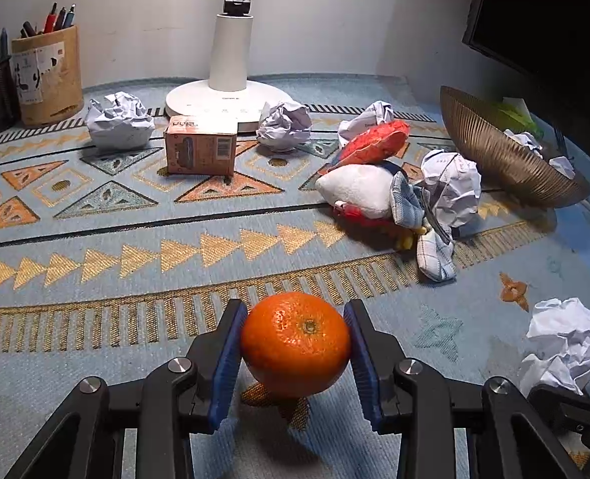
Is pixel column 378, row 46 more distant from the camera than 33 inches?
no
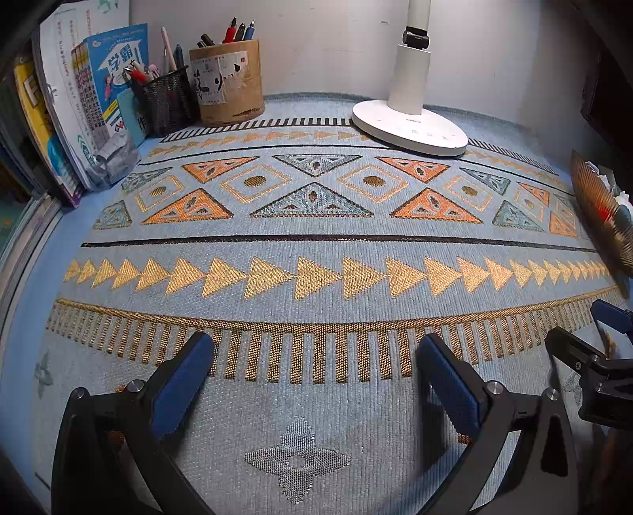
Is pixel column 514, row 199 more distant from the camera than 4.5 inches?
yes
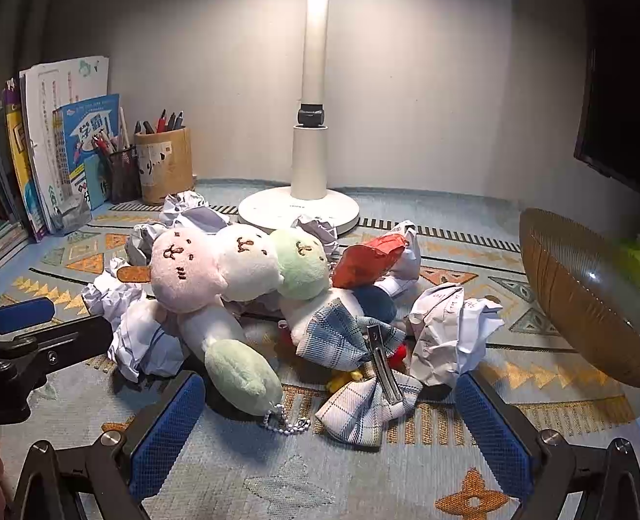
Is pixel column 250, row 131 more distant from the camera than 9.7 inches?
yes
